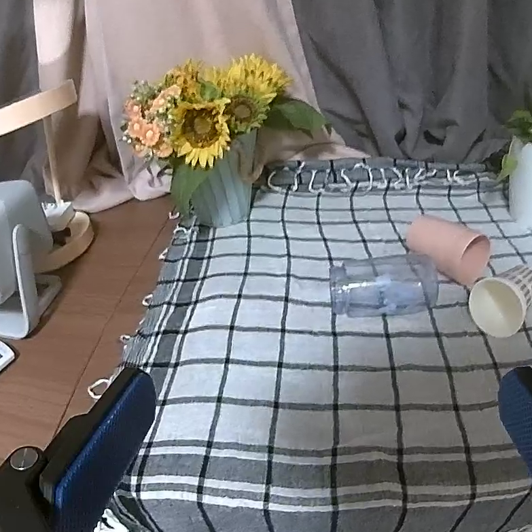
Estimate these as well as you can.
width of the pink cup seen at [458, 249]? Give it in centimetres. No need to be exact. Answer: 6 centimetres
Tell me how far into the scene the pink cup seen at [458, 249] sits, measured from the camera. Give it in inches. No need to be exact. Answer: 20 inches
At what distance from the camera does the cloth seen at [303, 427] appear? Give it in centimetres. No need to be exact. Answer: 37 centimetres
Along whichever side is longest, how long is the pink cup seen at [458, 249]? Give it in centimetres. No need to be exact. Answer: 12 centimetres
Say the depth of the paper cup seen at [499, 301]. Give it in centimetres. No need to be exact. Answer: 45 centimetres
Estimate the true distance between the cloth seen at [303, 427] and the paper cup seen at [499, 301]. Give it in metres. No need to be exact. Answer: 0.26 metres
